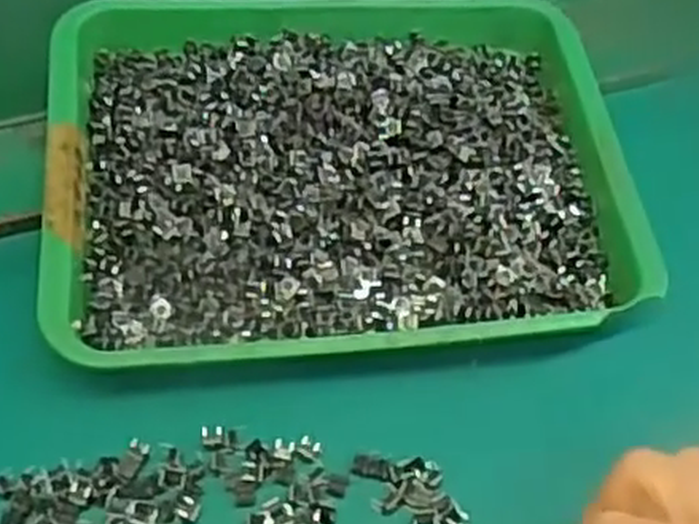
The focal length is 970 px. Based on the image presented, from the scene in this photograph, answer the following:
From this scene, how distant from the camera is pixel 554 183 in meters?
0.37

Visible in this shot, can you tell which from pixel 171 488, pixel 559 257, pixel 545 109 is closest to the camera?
pixel 171 488

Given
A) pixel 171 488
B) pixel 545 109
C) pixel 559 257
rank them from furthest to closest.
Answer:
1. pixel 545 109
2. pixel 559 257
3. pixel 171 488

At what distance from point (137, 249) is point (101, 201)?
2.7 cm

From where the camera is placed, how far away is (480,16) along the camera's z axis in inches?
16.75

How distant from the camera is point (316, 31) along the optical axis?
0.41 meters

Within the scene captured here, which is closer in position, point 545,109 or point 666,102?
point 545,109

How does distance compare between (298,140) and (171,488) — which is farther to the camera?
(298,140)

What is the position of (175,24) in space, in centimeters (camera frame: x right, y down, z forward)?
(-7.2, -9.8, 40.3)

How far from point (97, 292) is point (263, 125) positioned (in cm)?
8.9

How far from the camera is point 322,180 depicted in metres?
0.36

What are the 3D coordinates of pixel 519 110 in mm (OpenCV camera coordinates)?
(68, -61, 389)

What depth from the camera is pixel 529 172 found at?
0.37m

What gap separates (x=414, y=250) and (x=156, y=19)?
149mm

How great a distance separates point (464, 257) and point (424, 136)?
56 mm

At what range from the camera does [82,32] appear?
15.14 inches

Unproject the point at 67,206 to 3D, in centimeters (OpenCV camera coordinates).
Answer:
(-9.9, -2.0, 34.2)

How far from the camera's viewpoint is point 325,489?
0.31 metres

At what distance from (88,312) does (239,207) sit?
65mm

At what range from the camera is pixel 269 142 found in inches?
14.42

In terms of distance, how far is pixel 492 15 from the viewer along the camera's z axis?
0.42 metres

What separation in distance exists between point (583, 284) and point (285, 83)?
13.8cm

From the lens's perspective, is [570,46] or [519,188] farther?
[570,46]
